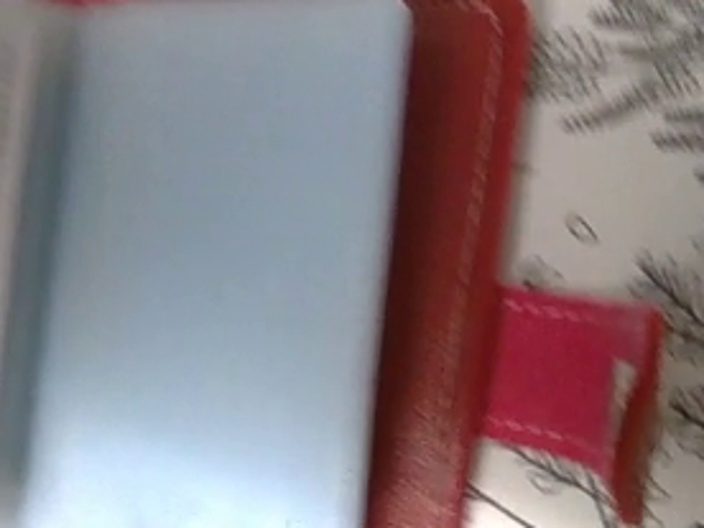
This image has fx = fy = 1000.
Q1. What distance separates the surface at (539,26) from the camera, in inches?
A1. 5.7 in.

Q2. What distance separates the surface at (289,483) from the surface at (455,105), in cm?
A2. 5.8 cm.

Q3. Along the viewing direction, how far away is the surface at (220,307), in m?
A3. 0.146 m.

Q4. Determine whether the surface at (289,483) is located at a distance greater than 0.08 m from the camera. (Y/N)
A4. Y.

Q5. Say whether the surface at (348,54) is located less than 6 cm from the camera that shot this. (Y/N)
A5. N.

